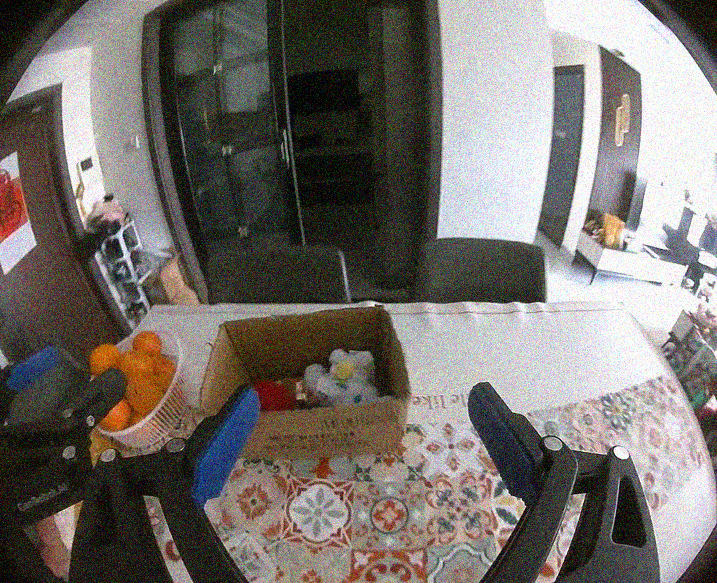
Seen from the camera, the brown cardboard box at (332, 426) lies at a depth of 27.8cm.
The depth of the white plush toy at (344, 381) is 35.0cm.
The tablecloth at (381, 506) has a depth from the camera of 29.2cm.
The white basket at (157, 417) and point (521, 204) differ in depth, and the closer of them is the white basket at (157, 417).
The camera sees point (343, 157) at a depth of 275.1cm.
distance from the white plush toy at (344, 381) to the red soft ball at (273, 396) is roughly 10.2cm
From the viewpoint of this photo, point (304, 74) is 227.2cm away.
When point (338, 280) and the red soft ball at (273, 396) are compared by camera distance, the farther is point (338, 280).
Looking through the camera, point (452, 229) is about 133.8cm away.
